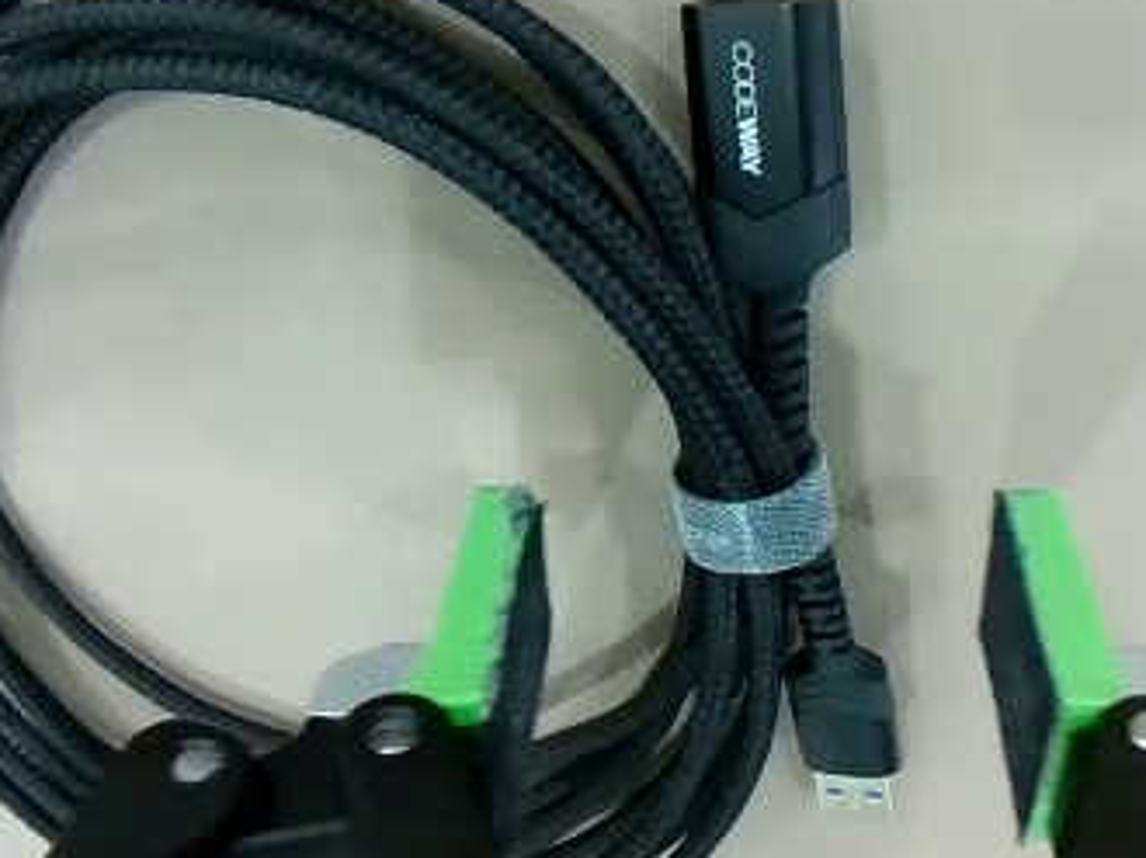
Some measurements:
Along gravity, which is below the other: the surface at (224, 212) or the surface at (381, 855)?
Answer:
The surface at (224, 212).
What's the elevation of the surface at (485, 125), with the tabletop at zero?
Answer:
19 millimetres.
